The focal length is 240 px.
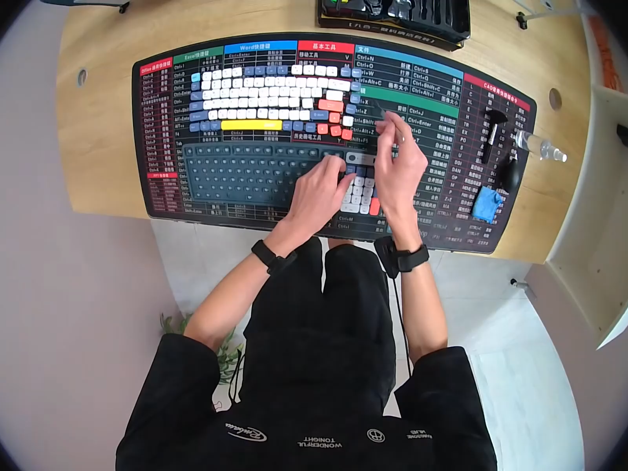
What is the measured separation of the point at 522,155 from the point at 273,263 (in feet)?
1.833

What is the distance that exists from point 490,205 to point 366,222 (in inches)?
11.34

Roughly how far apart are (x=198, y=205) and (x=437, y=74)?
555 mm

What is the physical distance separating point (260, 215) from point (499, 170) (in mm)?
528

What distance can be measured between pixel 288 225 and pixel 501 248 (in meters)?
0.536

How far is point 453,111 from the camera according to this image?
1.134ft

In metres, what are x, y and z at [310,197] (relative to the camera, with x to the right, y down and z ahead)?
(-0.005, -0.059, 0.369)

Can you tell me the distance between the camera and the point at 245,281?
0.358 metres

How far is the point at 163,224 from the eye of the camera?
1.485 metres

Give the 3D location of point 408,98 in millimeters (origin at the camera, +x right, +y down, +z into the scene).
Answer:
(165, -240, 349)

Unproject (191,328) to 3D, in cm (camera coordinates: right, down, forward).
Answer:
(-19.3, 14.6, 32.4)

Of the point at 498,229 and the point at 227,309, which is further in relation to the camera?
the point at 498,229

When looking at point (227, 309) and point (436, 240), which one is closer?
point (227, 309)

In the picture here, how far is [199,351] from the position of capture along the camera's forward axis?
0.848 feet

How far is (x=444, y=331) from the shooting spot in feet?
1.081

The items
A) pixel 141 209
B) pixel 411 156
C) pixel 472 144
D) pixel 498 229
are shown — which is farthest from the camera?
pixel 141 209

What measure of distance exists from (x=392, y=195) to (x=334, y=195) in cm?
9.9

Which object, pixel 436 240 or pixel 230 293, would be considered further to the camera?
pixel 436 240

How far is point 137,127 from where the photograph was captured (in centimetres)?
39.5

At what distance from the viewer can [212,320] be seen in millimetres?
327

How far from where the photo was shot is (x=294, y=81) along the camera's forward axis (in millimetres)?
345

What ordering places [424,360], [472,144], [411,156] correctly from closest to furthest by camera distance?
[411,156]
[424,360]
[472,144]

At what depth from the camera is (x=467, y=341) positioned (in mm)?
1707
